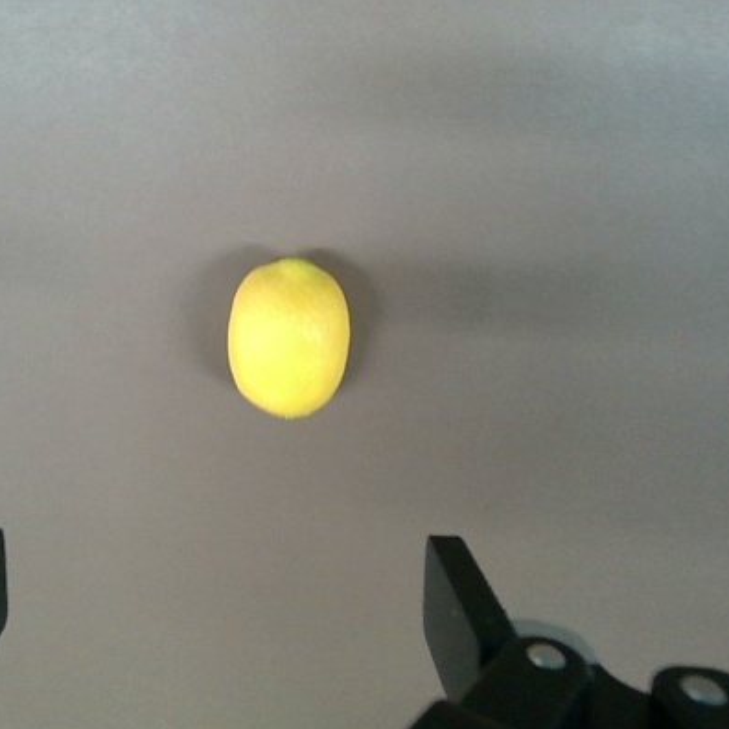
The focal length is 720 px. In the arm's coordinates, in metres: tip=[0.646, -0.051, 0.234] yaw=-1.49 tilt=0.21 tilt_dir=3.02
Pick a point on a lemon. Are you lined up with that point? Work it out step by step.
Lemon: pixel (289, 339)
Spot straight below the gripper: (256, 315)
Gap right in the picture ≈ 0.016 m
Gap up in the picture ≈ -0.011 m
Picture right, in the arm's axes = (cos(yaw), sin(yaw)) = (cos(-1.49), sin(-1.49)) = (0.081, -0.997)
Picture up, in the arm's axes = (-sin(yaw), cos(yaw)) = (0.997, 0.081)
Move = gap right × picture right + gap up × picture up = 0.016 × (0.081, -0.997) + (-0.011) × (0.997, 0.081) = (-0.010, -0.017) m
Target = tip + move = (0.646, -0.051) + (-0.010, -0.017) = (0.636, -0.068) m
Distance to move = √((-0.010)² + (-0.017)²) = 0.01972 m
Lined up (within 0.02 m)? 0.01972 < 0.02, so yes
